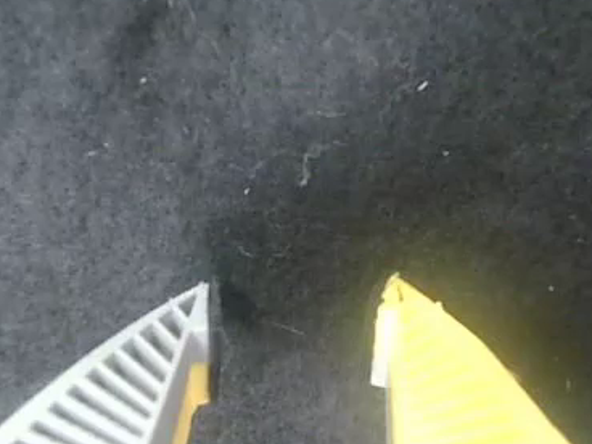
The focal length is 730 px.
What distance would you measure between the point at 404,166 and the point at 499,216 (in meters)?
0.018

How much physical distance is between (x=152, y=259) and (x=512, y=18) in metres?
0.068

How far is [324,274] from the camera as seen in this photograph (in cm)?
12.3

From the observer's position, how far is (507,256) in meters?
0.121

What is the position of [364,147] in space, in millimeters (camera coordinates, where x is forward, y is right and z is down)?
(115, 11, -12)

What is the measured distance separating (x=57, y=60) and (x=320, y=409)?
7.4cm

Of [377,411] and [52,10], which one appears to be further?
[377,411]

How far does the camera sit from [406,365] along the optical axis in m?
0.100

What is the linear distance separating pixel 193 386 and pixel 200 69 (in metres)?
0.048

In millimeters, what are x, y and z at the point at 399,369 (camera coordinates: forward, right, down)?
(99, 14, 20)

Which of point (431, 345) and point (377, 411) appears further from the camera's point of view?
point (377, 411)

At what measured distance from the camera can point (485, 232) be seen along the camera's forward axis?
0.120m

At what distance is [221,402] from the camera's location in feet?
0.433

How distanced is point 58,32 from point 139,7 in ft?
0.042

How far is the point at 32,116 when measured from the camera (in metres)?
0.113

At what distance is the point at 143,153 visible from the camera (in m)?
0.115

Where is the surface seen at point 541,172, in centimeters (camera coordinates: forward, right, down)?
(11.6, 3.9, -0.8)

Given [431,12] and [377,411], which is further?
[377,411]

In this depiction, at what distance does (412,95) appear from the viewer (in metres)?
0.112

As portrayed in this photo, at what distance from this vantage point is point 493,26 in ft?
0.356

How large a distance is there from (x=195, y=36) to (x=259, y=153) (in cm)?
2.1
